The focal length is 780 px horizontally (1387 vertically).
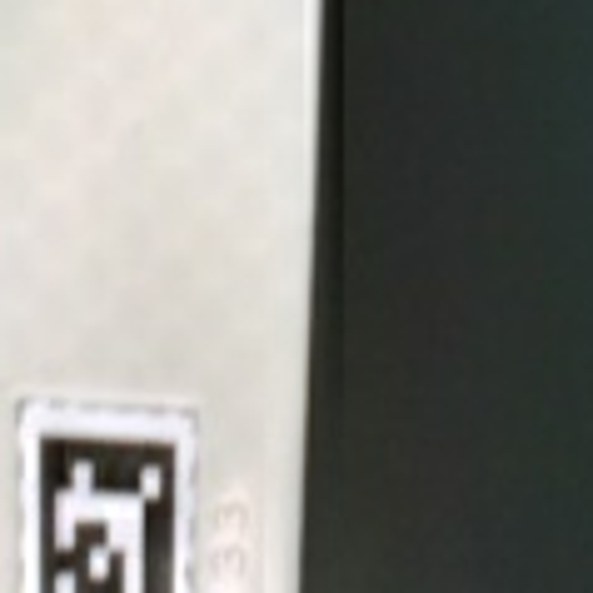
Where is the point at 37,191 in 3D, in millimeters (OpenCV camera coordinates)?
(-38, -9, 114)

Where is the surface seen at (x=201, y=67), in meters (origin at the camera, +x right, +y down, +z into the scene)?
(-0.014, -0.019, 0.114)

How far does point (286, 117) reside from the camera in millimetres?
117

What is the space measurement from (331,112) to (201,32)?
36mm

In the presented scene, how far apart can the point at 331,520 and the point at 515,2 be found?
0.208ft

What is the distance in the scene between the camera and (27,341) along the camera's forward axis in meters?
0.116

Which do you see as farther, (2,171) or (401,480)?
(401,480)

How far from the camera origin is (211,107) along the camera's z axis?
4.53 inches

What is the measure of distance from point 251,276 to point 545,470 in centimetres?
7.0

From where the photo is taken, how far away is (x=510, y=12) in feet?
0.481

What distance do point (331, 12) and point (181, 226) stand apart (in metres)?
0.041

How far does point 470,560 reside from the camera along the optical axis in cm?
15.8

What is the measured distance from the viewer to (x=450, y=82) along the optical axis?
5.77 inches

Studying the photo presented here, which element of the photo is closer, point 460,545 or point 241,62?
point 241,62

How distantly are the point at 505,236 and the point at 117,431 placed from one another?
0.076 metres

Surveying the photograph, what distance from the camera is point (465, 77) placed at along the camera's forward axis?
0.482 ft

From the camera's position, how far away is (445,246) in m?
0.150

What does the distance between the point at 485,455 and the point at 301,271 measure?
54mm

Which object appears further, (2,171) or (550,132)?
(550,132)

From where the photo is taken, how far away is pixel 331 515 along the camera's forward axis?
0.153 metres

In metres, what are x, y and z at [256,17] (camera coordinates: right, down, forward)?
(-0.006, -0.023, 0.114)
